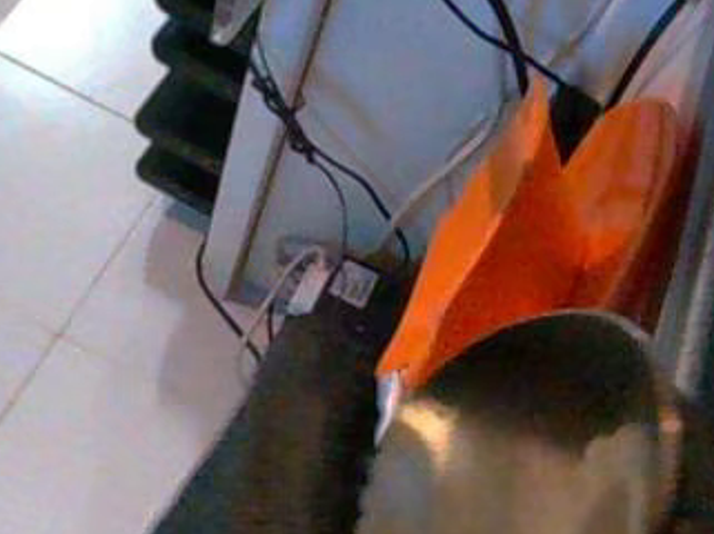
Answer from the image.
The camera depth at the spot at pixel (150, 443) is 89.4 cm.
Straight-line distance, the spot at pixel (70, 521) to the spot at pixel (150, 443): 10.3 cm.
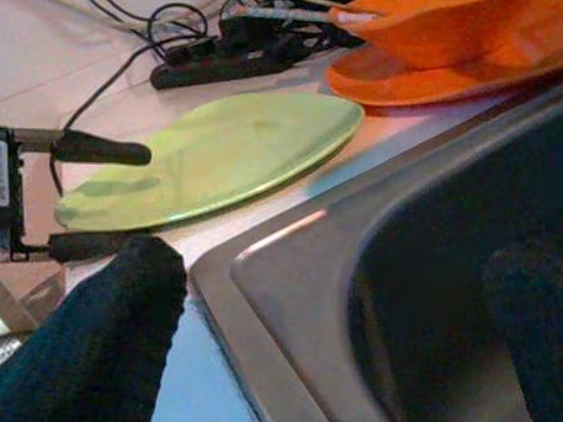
The camera depth at the spot at pixel (335, 122) is 35.1 cm.
Straight-line distance, the spot at pixel (325, 266) to the spot at pixel (261, 400): 7.7 cm.
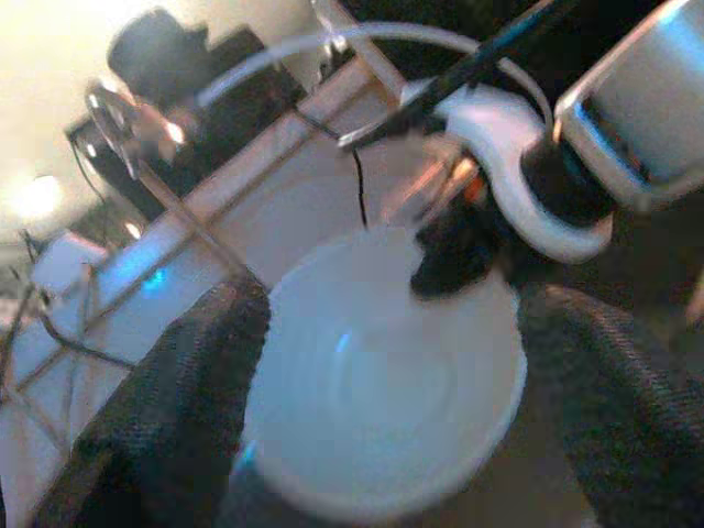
The camera depth at the spot at pixel (614, 197) is 17.2 cm.
Straight-line distance, the spot at pixel (328, 336) to the spot at pixel (556, 138): 17.2 cm.
